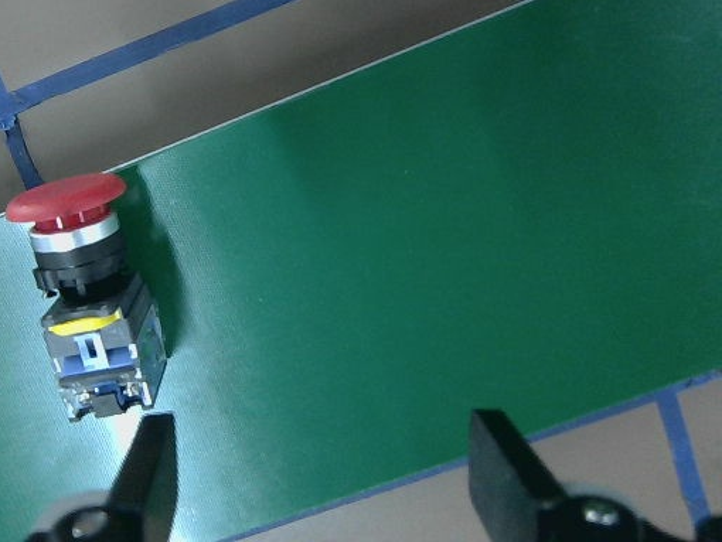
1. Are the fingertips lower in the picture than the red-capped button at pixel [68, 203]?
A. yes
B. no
A.
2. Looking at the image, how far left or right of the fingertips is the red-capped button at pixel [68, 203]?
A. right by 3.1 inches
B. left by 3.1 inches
B.
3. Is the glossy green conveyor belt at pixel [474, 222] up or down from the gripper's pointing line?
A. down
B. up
B.
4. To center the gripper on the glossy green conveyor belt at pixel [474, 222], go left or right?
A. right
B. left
A.
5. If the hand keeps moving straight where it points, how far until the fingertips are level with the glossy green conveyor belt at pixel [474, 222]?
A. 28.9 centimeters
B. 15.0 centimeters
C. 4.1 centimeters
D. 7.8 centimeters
D.
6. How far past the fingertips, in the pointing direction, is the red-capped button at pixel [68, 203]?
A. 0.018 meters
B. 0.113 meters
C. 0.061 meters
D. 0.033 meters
C.
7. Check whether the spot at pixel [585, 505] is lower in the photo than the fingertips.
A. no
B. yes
B.
